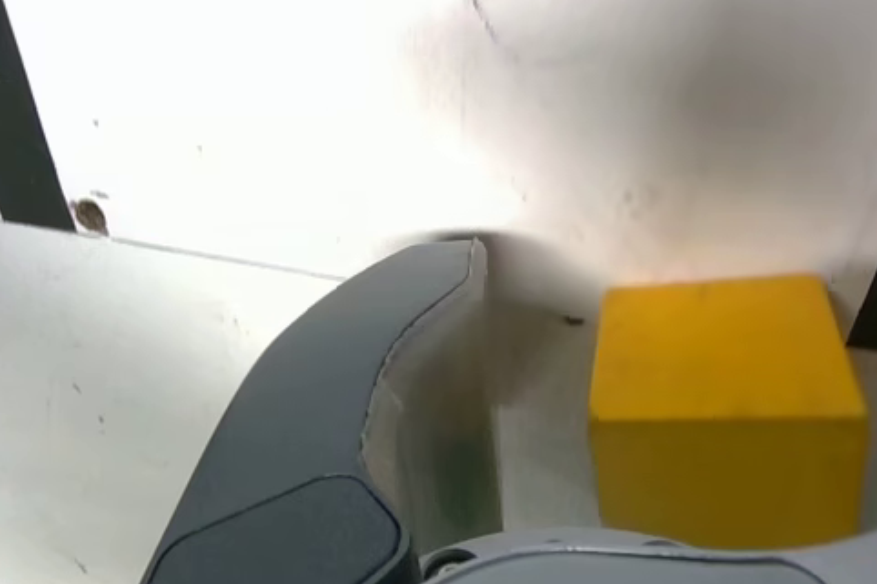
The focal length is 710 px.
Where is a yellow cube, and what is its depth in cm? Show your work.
Position in the image: (726, 421)
Opposite edges: (591, 421), (865, 407)
Span in pixels = sqrt((865 - 591)**2 + (421 - 407)**2) = 274 px
Physical span ~ 3.9 cm
Depth = focal length * physical span / span in pixels = 710 * 3.9 / 274 = 10.1 cm
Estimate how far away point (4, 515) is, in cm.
24.0
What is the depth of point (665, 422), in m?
0.107
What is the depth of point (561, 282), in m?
0.143
